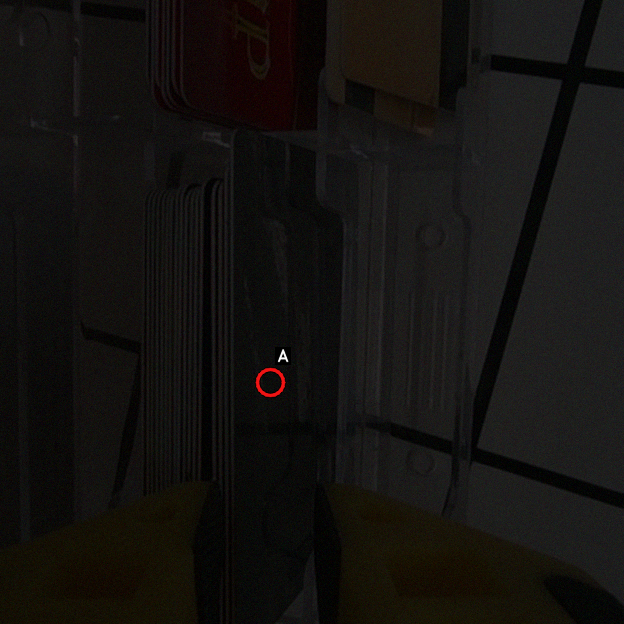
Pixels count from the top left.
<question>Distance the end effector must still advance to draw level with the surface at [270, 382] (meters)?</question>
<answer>0.017 meters</answer>
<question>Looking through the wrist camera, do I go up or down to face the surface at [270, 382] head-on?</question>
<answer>up</answer>
